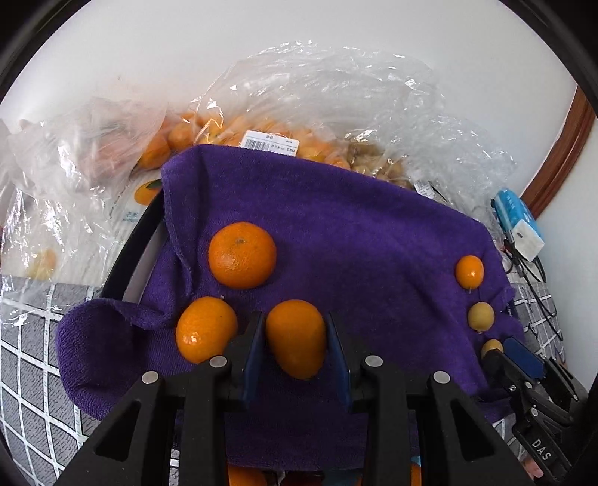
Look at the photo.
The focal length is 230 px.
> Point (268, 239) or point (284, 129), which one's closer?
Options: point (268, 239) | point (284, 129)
point (268, 239)
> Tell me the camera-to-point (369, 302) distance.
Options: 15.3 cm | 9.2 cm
15.3 cm
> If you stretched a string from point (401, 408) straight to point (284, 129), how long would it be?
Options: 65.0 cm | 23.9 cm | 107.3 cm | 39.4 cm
23.9 cm
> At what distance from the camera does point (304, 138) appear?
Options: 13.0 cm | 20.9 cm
20.9 cm
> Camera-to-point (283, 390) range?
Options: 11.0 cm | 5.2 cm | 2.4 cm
11.0 cm
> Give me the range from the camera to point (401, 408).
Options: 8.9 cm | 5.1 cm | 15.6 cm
5.1 cm
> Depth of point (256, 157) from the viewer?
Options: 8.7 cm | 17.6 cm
17.6 cm
